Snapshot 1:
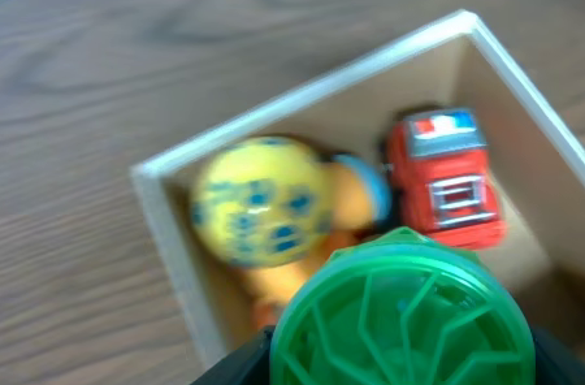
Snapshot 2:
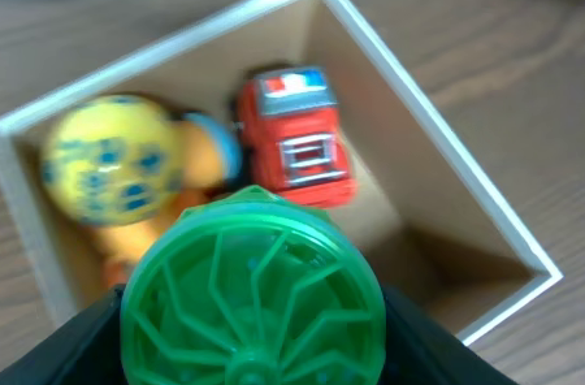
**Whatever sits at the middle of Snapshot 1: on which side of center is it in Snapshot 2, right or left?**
Left

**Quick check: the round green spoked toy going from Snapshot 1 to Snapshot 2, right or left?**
Left

